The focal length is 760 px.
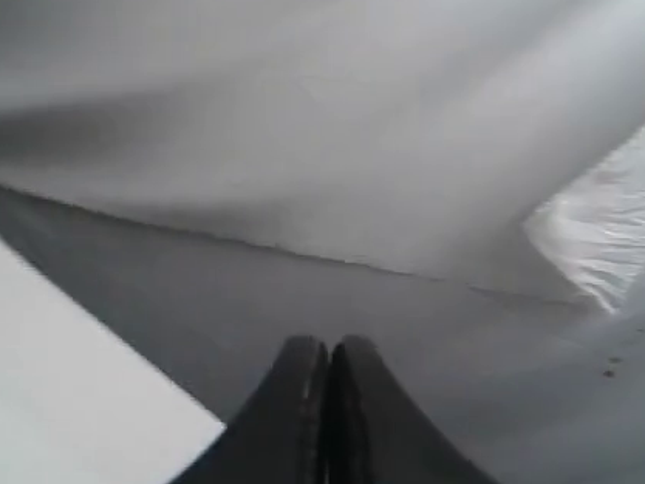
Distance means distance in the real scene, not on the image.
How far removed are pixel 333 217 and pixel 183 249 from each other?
24.1 centimetres

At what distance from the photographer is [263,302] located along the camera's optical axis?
3.571ft

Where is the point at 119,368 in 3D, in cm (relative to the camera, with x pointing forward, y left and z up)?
(73.5, 19.4, -12.1)

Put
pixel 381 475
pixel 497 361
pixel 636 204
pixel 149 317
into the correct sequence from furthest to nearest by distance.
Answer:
1. pixel 149 317
2. pixel 497 361
3. pixel 636 204
4. pixel 381 475

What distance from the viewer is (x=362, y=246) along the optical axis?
101.5 cm

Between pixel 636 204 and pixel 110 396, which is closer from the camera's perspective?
pixel 110 396

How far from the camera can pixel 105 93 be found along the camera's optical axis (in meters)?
1.075

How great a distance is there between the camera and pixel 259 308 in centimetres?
109.3

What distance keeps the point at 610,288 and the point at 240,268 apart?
0.491 metres

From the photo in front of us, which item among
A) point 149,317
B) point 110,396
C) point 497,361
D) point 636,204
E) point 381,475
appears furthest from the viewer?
point 149,317

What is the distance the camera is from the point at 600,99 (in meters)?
0.869

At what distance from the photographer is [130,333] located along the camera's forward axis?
1186mm

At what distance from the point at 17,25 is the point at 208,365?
56.6cm

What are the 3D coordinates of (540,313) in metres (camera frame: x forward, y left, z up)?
(0.958, -0.272, -0.088)

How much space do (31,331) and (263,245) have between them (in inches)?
15.92

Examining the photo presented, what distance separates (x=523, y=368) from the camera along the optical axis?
98.4 cm

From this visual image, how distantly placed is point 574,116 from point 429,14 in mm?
209

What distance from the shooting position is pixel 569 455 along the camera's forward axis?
98.8 centimetres

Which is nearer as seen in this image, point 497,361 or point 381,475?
point 381,475

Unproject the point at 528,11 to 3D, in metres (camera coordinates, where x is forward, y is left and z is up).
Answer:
(0.873, -0.236, 0.265)

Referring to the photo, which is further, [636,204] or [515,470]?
[515,470]

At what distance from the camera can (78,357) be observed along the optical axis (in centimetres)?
71.7

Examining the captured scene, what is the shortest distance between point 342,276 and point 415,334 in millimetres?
125
